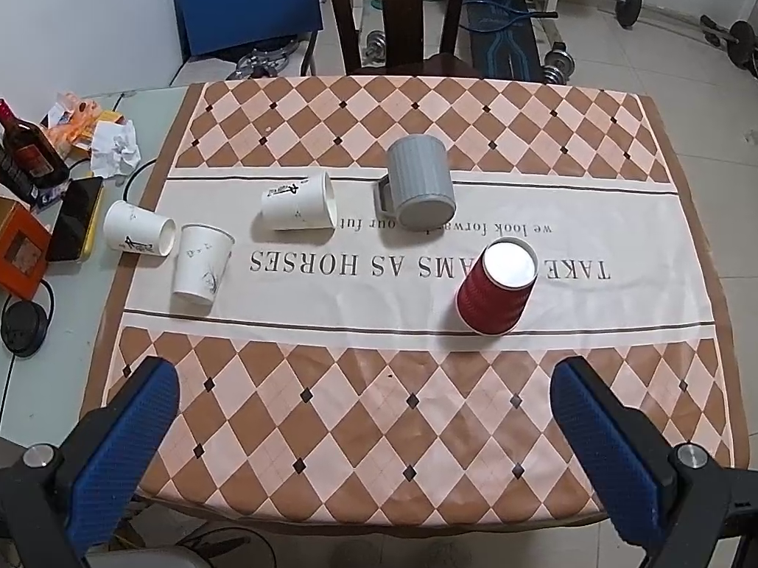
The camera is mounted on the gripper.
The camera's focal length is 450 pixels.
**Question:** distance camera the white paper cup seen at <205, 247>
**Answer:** 51.5 centimeters

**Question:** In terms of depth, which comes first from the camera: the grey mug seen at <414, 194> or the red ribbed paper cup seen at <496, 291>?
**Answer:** The red ribbed paper cup

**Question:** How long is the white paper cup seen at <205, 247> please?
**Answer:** 9.0 centimeters

